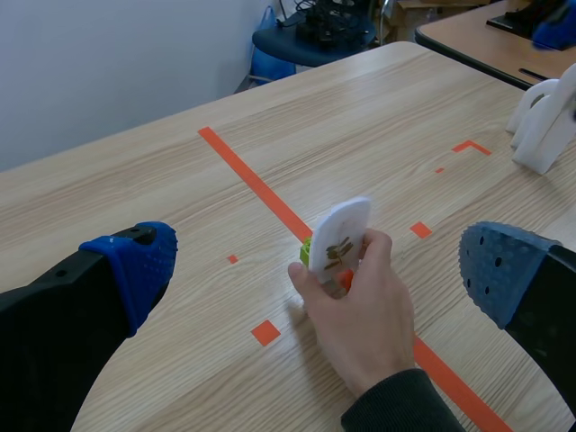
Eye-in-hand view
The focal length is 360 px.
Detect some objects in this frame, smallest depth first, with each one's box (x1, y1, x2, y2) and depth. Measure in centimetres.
- white plastic stand: [506, 64, 576, 174], 43.8 cm
- black cable bundle: [279, 0, 368, 50], 147.3 cm
- blue chair: [252, 0, 376, 68], 149.3 cm
- blue plastic bag: [251, 6, 296, 85], 169.5 cm

